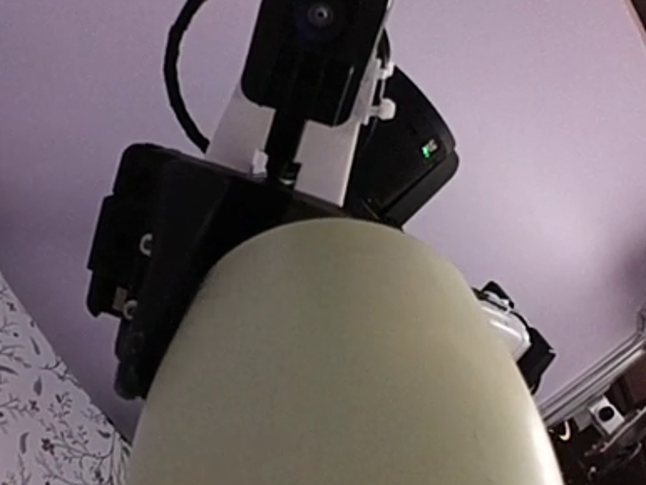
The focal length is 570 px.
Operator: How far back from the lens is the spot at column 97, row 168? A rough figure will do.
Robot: around 656 millimeters
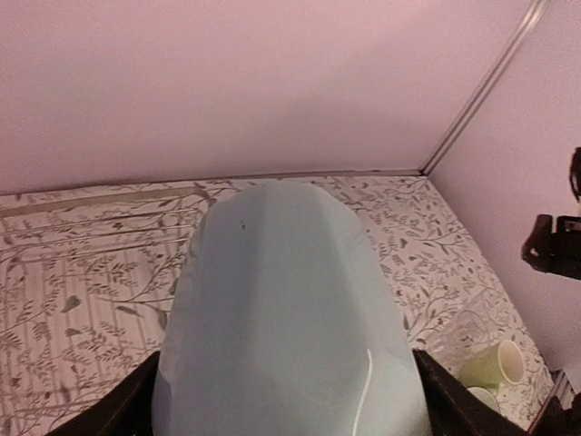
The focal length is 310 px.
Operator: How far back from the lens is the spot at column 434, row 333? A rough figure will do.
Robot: around 491 millimeters
